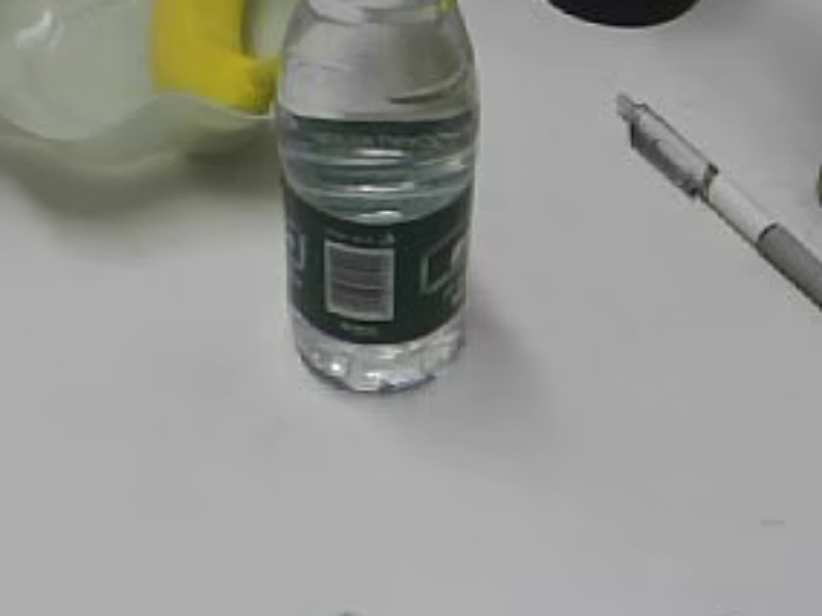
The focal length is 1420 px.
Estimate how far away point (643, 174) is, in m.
0.553
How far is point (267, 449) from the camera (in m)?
0.449
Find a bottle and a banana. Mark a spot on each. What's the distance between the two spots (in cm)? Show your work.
Bottle: at (374, 99), depth ~ 38.4 cm
Banana: at (201, 4), depth ~ 54.3 cm
Offset in the image plane ~ 10.3 cm
Depth offset = 54.3 - 38.4 = 15.9 cm
Straight-line distance = sqrt(offset in the image plane**2 + depth offset**2) = sqrt(10.3**2 + 15.9**2) = 18.9 cm
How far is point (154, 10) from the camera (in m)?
0.561
